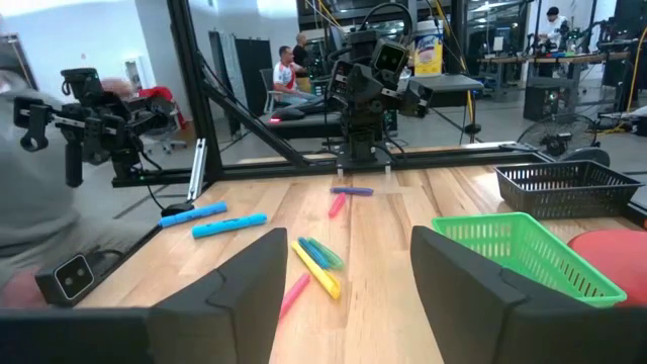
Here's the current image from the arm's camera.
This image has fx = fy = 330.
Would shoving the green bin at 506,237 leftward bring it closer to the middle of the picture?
Yes.
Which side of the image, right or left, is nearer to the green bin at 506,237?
Right.
